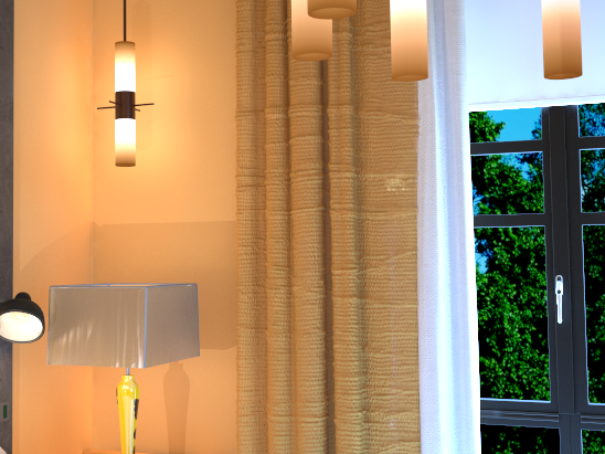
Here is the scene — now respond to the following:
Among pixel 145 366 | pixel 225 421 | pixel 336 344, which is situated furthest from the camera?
pixel 225 421

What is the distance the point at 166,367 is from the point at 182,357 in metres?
0.46

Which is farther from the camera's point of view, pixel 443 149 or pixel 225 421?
pixel 225 421

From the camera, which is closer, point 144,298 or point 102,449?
point 144,298

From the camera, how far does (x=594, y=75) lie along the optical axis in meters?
3.98

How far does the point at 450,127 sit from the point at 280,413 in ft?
4.23

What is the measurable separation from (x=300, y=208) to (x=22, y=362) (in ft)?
4.17

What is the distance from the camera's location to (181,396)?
4233 mm

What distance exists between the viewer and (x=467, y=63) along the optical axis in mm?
4128

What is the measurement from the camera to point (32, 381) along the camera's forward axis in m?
3.91

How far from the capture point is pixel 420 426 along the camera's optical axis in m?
3.78

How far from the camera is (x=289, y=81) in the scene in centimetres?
390

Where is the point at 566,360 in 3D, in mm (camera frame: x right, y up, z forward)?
(1029, -522, 3988)

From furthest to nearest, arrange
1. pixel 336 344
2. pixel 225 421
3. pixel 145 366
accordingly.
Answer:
pixel 225 421 > pixel 336 344 > pixel 145 366

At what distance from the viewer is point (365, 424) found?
151 inches

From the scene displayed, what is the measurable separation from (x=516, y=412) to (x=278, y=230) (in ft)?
3.94

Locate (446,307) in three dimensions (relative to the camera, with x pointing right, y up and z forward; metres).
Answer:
(0.54, -0.30, 3.80)

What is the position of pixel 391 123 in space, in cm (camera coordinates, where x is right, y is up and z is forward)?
(34, 40, 383)

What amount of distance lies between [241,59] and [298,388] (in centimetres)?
134

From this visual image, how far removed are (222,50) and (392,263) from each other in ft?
3.97

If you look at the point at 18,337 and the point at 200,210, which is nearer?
the point at 18,337

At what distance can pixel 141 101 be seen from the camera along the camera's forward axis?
4.34m

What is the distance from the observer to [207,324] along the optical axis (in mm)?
4205
